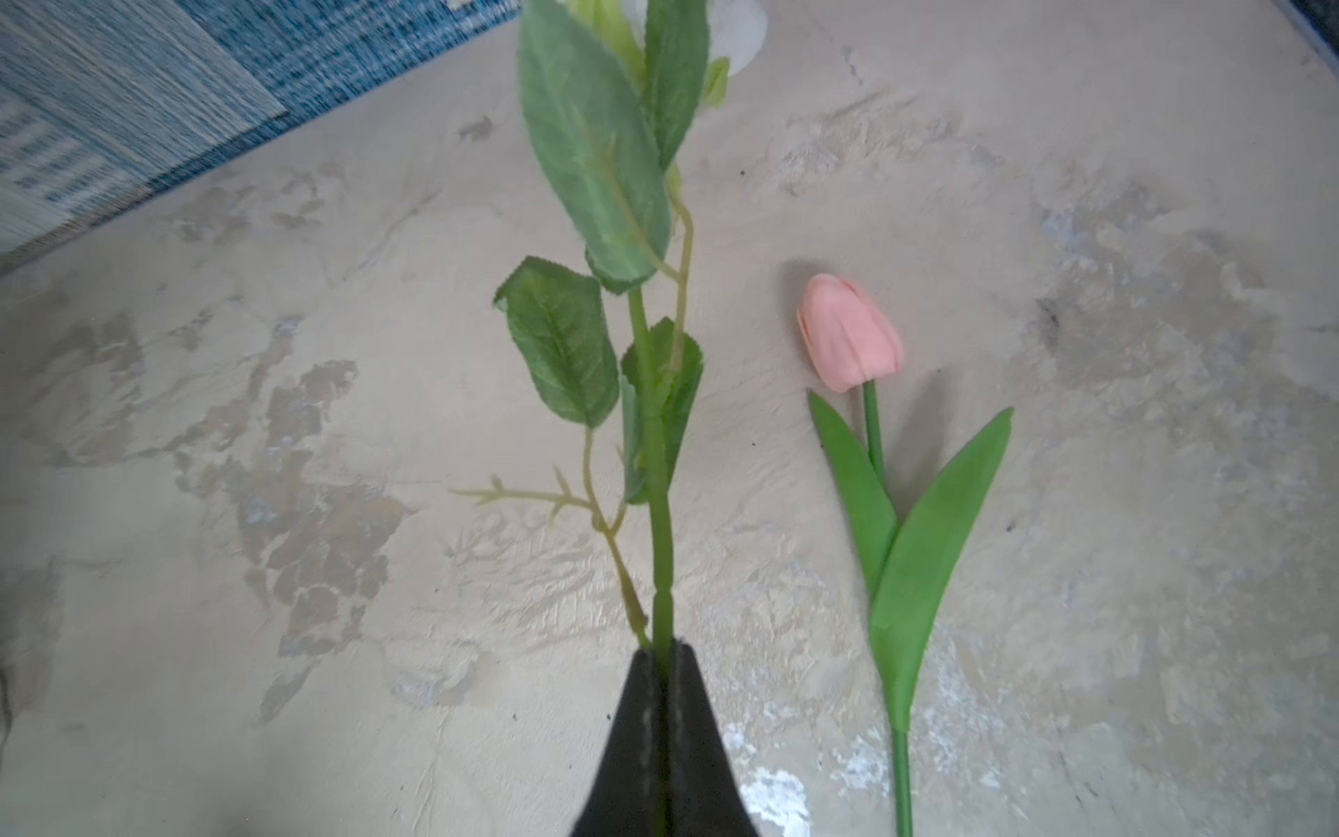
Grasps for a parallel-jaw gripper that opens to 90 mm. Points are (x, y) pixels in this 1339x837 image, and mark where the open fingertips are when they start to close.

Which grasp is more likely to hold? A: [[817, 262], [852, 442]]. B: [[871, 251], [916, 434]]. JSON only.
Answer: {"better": "A", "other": "slips"}

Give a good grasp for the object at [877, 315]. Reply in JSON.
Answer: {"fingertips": [[782, 370], [900, 322]]}

